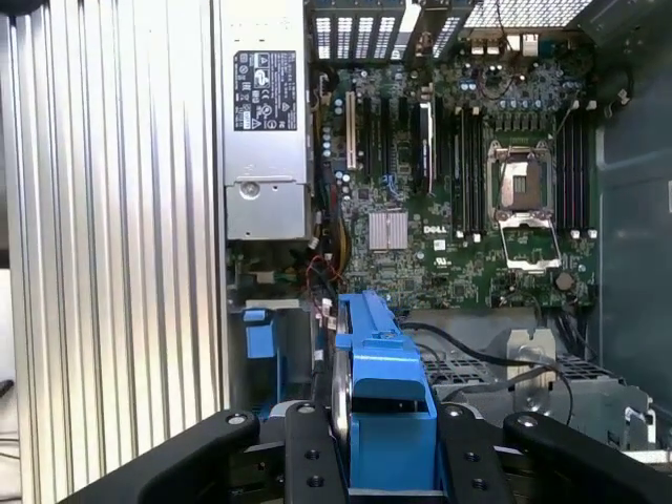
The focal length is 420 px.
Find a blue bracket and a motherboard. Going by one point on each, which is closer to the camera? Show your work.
Blue bracket: at (393, 440), depth ≈ 9.6 cm
Motherboard: at (458, 163), depth ≈ 48.7 cm
Depths: 9.6 < 48.7
Closer: blue bracket
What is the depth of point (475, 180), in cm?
49.1
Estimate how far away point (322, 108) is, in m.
0.49
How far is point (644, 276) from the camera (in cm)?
42.3
